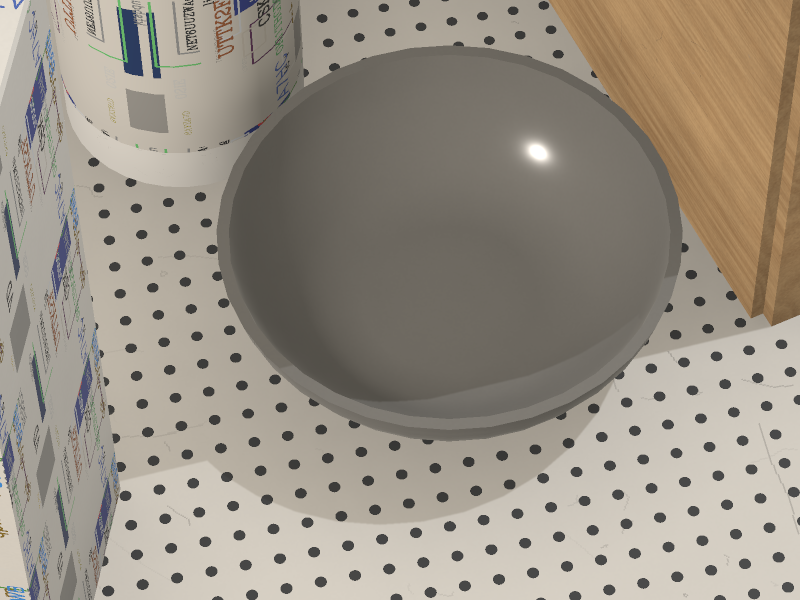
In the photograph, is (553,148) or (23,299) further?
(553,148)

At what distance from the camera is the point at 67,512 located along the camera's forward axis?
790 mm

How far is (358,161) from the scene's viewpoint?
89.3 centimetres

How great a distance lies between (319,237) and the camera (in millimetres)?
887

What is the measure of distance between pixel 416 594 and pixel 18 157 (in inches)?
7.69

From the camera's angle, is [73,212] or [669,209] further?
[669,209]

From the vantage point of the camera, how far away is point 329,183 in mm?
890

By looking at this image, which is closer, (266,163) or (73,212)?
(73,212)

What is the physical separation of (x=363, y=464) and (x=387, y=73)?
101mm

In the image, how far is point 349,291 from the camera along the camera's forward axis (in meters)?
0.882

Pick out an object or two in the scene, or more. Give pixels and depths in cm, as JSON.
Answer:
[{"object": "bowl", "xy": [449, 241], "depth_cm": 89.0}]

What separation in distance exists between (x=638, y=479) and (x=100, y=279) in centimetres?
14.6

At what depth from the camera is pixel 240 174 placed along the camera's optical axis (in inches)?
34.09

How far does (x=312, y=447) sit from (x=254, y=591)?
0.138 feet

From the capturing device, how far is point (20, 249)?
703mm

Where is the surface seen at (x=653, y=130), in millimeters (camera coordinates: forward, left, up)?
(897, -65, 43)

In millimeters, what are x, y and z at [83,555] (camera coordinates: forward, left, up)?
(817, 73, -59)

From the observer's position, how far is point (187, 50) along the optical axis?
0.858 metres
